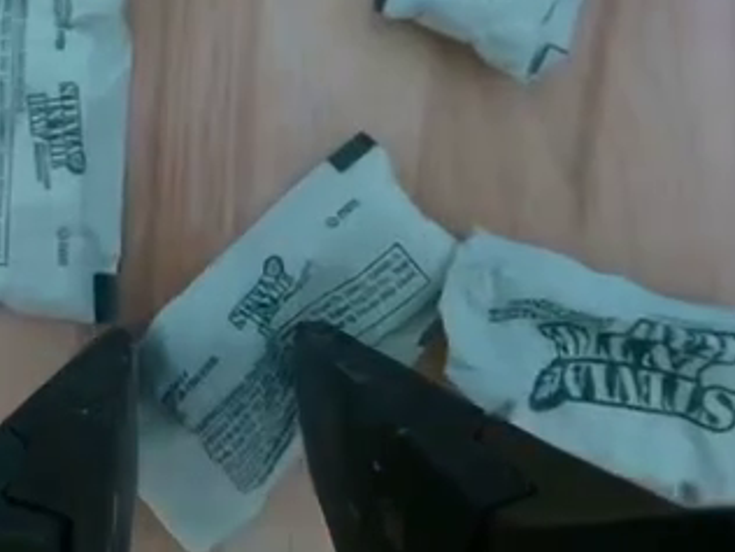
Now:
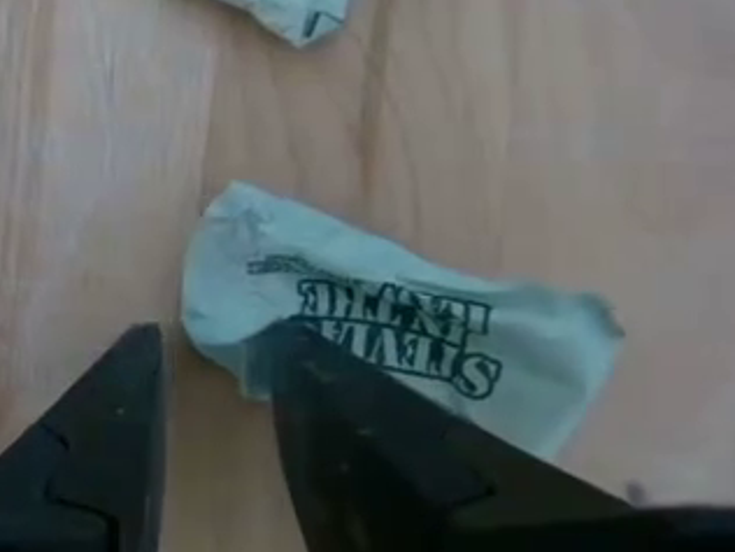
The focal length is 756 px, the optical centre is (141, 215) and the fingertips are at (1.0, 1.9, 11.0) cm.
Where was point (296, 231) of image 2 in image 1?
[537, 274]
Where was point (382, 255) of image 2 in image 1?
[620, 291]
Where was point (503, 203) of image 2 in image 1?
[723, 228]
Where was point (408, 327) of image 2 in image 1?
[640, 363]
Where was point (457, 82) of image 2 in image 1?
[677, 103]
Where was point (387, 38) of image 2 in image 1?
[605, 57]
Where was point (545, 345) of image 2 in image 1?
out of view
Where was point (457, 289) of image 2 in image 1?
[701, 321]
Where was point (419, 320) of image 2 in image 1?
[651, 355]
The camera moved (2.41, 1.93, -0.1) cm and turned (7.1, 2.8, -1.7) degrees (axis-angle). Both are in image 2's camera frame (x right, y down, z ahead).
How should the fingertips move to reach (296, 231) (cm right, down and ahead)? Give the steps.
In image 1: (537, 274)
Lens distortion: small
Without the rotation = (537, 274) rotated by (-7.1, -2.8, 1.7) degrees = (494, 378)
Shift in x = 494 - 296 = 198 px
Pixels from centre = 494 - 141 = 353 px
Depth = (focal length * move right - pixels from centre * move ahead) / shift = (756 * 2.41 - 353 * (-0.1)) / 198 = (1821.96 - (-35.3)) / 198 = 1857.26 / 198 = 9.4 cm
Right of the camera = (x - centre x) * depth / focal length = (296 - 141) * 9.4 / 756 = 1.9 cm
Down from the camera = (y - centre y) * depth / focal length = (231 - 215) * 9.4 / 756 = 0.2 cm
From the fingertips = (right, down, depth) - fingertips = (1.9, 0.2, 9.4) - (1.0, 1.9, 11.0) = (0.9, -1.7, -1.6) cm
Would closing now pinch that exact spot? no
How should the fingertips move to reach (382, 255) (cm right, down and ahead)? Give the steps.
In image 1: (620, 291)
Lens distortion: small
Without the rotation = (620, 291) rotated by (-7.1, -2.8, 1.7) degrees = (575, 397)
Shift in x = 575 - 382 = 193 px
Pixels from centre = 575 - 141 = 434 px
Depth = (focal length * move right - pixels from centre * move ahead) / shift = (756 * 2.41 - 434 * (-0.1)) / 193 = (1821.96 - (-43.4)) / 193 = 1865.36 / 193 = 9.7 cm
Right of the camera = (x - centre x) * depth / focal length = (382 - 141) * 9.7 / 756 = 3.1 cm
Down from the camera = (y - centre y) * depth / focal length = (255 - 215) * 9.7 / 756 = 0.5 cm
From the fingertips = (right, down, depth) - fingertips = (3.1, 0.5, 9.7) - (1.0, 1.9, 11.0) = (2.1, -1.4, -1.3) cm
Would closing now pinch that exact spot? maybe
